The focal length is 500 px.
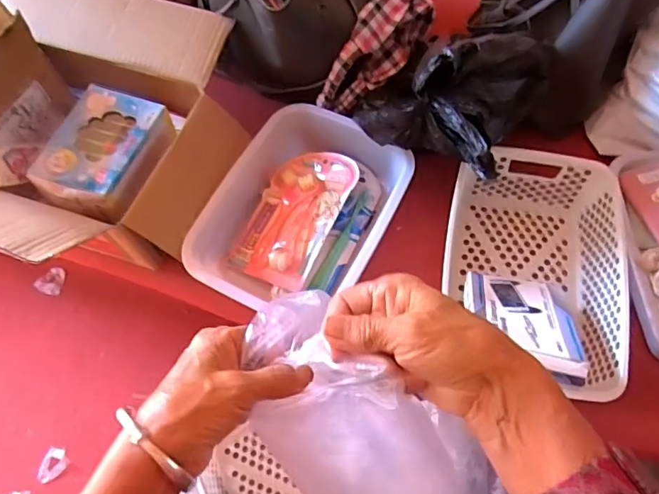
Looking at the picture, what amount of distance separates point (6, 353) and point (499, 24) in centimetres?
92.6

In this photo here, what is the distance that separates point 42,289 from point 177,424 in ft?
2.356

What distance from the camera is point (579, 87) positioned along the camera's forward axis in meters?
0.683

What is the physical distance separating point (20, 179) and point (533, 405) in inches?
23.98

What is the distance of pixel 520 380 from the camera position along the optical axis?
27.0cm

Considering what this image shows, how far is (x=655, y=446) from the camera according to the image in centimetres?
58.2

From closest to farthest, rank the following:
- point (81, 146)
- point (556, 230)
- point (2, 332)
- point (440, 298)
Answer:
1. point (440, 298)
2. point (81, 146)
3. point (556, 230)
4. point (2, 332)

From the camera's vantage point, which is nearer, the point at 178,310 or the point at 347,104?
the point at 347,104

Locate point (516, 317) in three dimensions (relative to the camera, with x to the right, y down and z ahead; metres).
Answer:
(0.205, 0.078, 0.544)

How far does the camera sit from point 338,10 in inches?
25.43

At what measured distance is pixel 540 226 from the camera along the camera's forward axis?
2.247 ft

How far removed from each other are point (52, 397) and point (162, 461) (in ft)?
2.237

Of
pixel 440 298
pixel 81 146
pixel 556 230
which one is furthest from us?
pixel 556 230

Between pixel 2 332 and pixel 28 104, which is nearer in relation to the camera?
pixel 28 104

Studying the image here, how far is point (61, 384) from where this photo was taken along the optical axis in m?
0.845

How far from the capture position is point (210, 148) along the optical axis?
68.2 centimetres

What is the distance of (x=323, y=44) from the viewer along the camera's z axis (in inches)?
25.41

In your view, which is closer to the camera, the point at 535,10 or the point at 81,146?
the point at 81,146

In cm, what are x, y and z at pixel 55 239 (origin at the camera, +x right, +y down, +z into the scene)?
(-27.4, -0.7, 51.6)

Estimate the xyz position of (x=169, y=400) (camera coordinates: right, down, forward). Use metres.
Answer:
(-0.090, 0.087, 0.288)

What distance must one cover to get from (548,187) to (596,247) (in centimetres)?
10.0

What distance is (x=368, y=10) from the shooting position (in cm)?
66.5

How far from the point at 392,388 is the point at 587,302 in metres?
0.435
